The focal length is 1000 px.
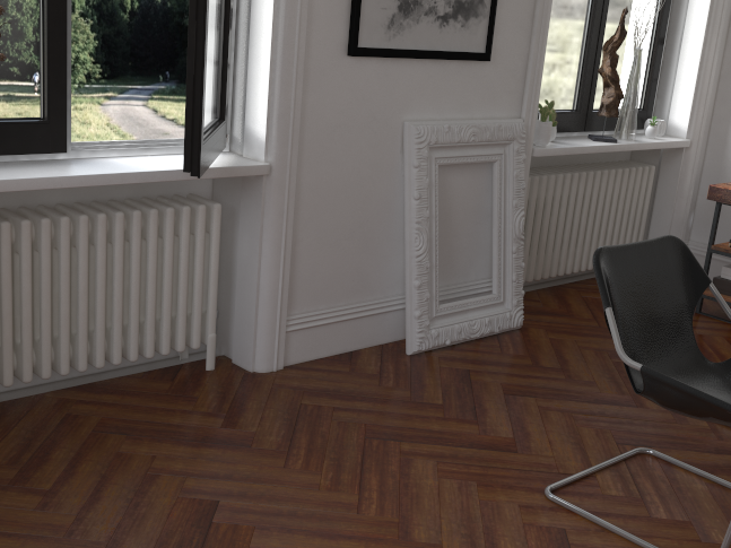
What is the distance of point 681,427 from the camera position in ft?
13.5

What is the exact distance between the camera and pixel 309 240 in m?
4.29

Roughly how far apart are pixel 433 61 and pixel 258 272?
127cm

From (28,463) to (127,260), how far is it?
93 cm

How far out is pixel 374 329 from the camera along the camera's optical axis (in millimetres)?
4708

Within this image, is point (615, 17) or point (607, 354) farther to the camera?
point (615, 17)

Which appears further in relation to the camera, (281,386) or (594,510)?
(281,386)

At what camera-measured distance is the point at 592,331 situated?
5.25 meters

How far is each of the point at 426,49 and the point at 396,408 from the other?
1600 millimetres

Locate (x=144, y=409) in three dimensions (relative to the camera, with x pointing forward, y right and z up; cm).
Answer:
(381, -84, -52)

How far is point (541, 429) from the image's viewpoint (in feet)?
13.0

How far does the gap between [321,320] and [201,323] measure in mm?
542

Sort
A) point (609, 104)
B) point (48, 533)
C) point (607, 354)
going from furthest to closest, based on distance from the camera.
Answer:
point (609, 104)
point (607, 354)
point (48, 533)

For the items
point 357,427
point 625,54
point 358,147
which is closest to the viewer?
point 357,427

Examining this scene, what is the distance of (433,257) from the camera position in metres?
4.68

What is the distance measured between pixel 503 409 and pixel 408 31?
1670 mm

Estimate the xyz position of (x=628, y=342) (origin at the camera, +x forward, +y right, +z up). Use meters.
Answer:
(3.27, 0.86, -0.23)

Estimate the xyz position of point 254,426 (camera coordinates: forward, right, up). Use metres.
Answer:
(3.75, -0.42, -0.57)

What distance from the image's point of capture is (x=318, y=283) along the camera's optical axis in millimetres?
4393

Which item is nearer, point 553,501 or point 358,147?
point 553,501

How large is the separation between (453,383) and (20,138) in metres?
2.03

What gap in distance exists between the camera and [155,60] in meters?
7.35

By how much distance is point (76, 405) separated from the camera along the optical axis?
12.5ft
